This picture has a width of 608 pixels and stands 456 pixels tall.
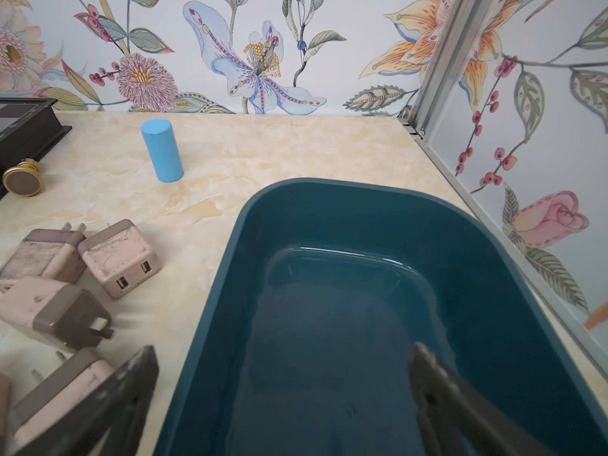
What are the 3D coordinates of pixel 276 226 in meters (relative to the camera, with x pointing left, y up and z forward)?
(0.023, 0.002, 0.207)

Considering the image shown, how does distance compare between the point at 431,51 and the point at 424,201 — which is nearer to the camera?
the point at 424,201

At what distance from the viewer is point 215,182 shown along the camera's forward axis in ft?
0.96

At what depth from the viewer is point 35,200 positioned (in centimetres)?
24.4

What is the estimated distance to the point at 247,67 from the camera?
15.44 inches

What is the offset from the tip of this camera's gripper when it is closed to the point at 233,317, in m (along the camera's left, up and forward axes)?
(0.035, 0.000, 0.053)

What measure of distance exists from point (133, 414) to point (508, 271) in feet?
0.60

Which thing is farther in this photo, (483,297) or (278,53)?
(278,53)

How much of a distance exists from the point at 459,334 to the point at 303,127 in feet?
1.10

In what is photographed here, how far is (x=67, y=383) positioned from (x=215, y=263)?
0.11m

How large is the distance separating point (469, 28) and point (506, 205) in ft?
0.78

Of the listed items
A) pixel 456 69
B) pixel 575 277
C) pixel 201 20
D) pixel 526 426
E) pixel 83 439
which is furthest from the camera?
pixel 456 69

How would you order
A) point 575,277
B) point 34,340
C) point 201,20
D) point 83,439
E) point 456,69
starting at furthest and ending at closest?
1. point 456,69
2. point 201,20
3. point 575,277
4. point 34,340
5. point 83,439

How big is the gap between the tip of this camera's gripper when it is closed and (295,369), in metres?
0.08

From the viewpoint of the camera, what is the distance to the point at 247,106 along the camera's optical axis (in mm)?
430

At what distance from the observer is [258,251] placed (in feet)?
0.65

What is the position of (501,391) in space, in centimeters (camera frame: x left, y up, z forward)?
(-10.7, -8.3, 15.0)

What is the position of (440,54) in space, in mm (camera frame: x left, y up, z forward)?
(-209, 250, 409)

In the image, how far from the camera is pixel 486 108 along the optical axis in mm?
359

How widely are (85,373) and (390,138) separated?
432mm

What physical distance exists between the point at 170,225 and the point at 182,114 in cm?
25.2

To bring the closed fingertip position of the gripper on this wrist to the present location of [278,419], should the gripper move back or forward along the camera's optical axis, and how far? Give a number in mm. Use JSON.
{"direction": "forward", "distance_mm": 54}

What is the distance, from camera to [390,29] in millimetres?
386

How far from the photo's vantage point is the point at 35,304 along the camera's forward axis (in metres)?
0.14

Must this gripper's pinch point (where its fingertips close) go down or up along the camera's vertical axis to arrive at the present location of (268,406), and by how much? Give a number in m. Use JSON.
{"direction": "down", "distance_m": 0.051}

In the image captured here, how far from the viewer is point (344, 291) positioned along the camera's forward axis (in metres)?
0.21

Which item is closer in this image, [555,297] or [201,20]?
[555,297]
